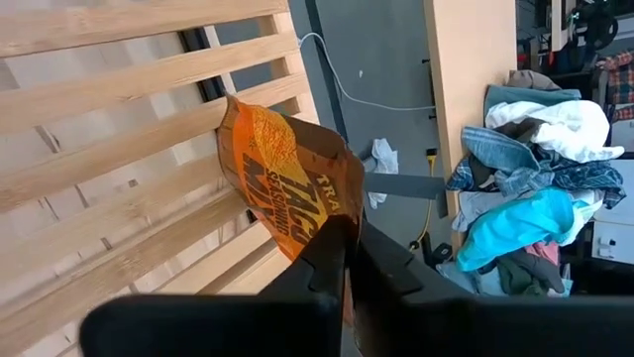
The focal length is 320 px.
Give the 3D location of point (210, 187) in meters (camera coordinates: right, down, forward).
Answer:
(-0.060, 0.007, 0.183)

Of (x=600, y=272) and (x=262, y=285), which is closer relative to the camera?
(x=262, y=285)

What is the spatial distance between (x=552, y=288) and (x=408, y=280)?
4.136 feet

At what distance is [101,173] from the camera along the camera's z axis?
144mm

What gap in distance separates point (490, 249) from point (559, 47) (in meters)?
2.076

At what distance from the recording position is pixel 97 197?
284mm

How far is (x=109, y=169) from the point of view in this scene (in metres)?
0.145

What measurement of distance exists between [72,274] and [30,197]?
37mm

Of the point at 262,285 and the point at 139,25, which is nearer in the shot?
the point at 139,25

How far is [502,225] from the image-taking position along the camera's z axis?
91.9cm

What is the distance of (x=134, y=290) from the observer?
0.158 meters

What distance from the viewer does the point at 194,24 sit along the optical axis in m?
0.169

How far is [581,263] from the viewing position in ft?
12.833

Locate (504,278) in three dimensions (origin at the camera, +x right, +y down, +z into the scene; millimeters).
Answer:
(594, 320, 999)

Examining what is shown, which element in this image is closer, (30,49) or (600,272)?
(30,49)

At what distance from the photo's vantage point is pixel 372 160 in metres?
1.951

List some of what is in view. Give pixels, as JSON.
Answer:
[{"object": "crinkled orange packet", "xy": [288, 188]}]

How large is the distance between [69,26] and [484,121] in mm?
1157
